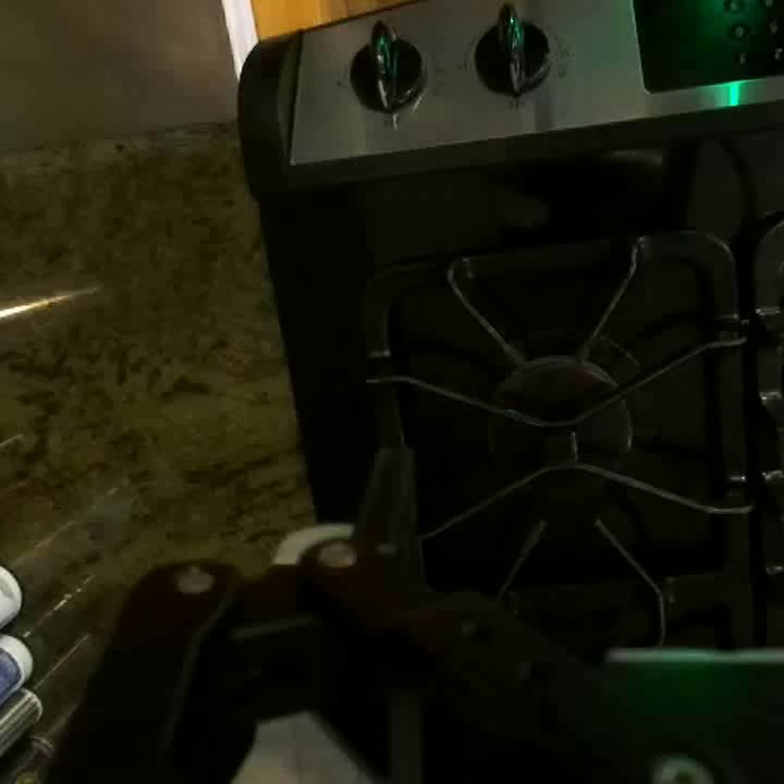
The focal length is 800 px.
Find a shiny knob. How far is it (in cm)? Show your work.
Pixel: (386, 72)
Opposite edges: (362, 103), (409, 43)
Span in pixels = sqrt((409 - 362)^2 + (103 - 43)^2) = 76 px
Actual span: about 4.5 cm
Depth = focal length * actual span / span in pixels = 800 * 4.5 / 76 = 47.4 cm
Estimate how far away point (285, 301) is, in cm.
51.5
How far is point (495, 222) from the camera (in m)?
0.484
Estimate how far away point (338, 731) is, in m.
0.112
